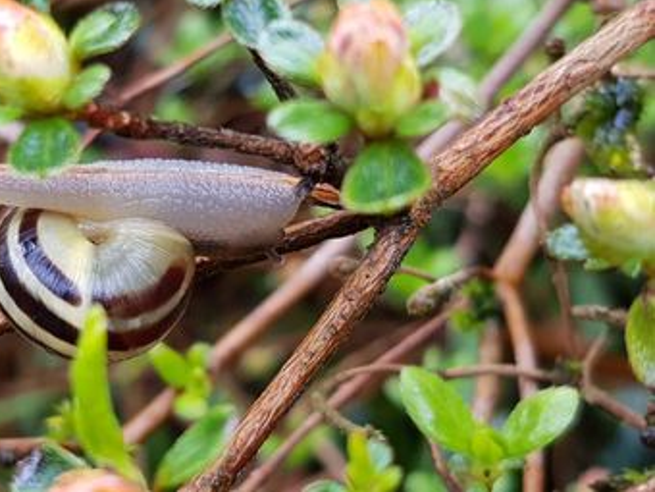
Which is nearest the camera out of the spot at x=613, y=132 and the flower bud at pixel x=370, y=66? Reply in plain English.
When the spot at x=613, y=132 and the flower bud at pixel x=370, y=66 are compared by distance to the camera, the closer is the flower bud at pixel x=370, y=66.
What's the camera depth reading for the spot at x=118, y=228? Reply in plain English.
From where the picture was taken, the spot at x=118, y=228 is about 25.1 centimetres away.
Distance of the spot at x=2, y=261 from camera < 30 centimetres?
yes
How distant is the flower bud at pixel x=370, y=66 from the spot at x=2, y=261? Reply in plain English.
As the crow flies, the spot at x=2, y=261 to the flower bud at pixel x=370, y=66 is 6.1 centimetres.
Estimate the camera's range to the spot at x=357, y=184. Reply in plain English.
The distance from the camera to the spot at x=357, y=184 is 21.2 centimetres.
